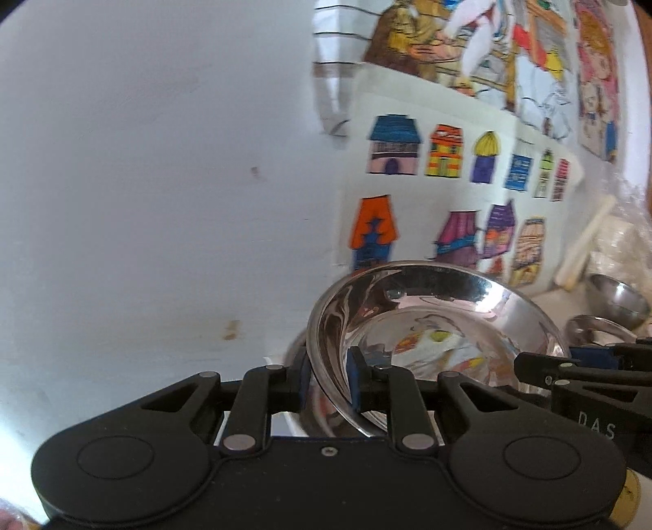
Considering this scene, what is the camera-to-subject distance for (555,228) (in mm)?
347

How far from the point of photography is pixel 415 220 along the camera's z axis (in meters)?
0.252

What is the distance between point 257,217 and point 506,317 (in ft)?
0.641

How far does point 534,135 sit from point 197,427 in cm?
39.3

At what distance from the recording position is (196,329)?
0.734 feet

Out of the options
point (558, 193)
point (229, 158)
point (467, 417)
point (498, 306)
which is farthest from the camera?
point (558, 193)

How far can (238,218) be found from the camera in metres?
0.201

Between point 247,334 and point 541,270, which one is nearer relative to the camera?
point 247,334

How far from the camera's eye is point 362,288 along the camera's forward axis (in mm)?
207

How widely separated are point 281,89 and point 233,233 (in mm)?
105

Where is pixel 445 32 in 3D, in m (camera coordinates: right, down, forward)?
(0.101, -0.215, 0.182)

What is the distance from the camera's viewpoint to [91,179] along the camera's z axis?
14.9cm

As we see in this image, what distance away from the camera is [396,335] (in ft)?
0.681

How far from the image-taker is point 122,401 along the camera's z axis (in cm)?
22.3

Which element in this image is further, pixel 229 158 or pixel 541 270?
pixel 541 270

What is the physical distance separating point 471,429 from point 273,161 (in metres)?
0.189

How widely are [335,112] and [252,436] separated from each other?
200 mm

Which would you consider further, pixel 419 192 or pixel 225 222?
pixel 419 192

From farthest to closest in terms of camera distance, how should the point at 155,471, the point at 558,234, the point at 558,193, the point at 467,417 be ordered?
the point at 558,234 > the point at 558,193 > the point at 467,417 > the point at 155,471

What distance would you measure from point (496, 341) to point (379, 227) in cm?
12.9

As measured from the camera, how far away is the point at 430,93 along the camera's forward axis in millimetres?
205

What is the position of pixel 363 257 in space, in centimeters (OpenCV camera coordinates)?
(2.9, -1.9, 25.0)

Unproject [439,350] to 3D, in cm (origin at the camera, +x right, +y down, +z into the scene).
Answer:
(7.9, 4.9, 20.4)
